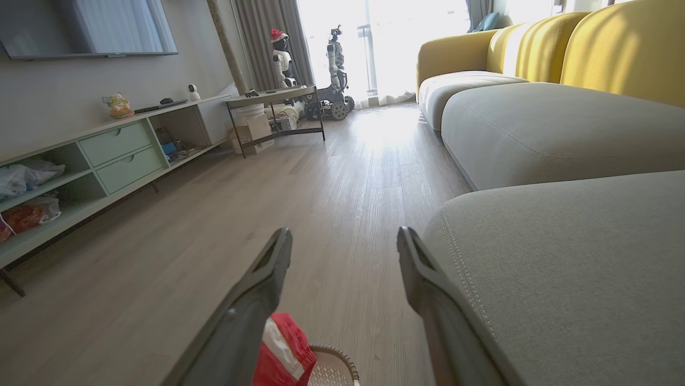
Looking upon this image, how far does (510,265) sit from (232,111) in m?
2.411

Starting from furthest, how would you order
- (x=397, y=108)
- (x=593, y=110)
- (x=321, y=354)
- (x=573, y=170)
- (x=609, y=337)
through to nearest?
1. (x=397, y=108)
2. (x=593, y=110)
3. (x=573, y=170)
4. (x=321, y=354)
5. (x=609, y=337)

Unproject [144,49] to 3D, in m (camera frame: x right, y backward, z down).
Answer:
(-1.495, -1.978, -1.090)

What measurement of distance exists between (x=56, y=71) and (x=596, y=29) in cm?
276.9

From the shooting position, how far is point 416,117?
2.721 metres

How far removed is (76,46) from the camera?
4.955 feet

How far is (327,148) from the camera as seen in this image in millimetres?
2210

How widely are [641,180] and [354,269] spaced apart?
68.6cm

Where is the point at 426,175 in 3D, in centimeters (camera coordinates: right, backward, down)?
(44.9, -141.2, -8.9)

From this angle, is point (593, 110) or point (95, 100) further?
point (95, 100)

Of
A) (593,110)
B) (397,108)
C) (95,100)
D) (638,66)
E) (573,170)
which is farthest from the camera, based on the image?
(397,108)

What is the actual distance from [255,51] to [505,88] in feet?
10.472

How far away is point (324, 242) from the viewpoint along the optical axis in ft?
3.365

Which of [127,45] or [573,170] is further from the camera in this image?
[127,45]

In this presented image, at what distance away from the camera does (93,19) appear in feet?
5.301

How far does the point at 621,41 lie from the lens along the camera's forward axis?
3.143ft

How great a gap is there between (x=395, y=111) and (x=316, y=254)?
8.430ft

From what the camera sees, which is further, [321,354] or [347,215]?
[347,215]

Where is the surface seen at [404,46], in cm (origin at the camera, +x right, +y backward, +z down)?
(82.7, -345.7, -189.5)

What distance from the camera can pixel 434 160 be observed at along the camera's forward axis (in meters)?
1.578

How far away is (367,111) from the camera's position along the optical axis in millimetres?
3530

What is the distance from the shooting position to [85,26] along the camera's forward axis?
1565 mm

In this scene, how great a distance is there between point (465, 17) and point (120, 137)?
12.272 feet
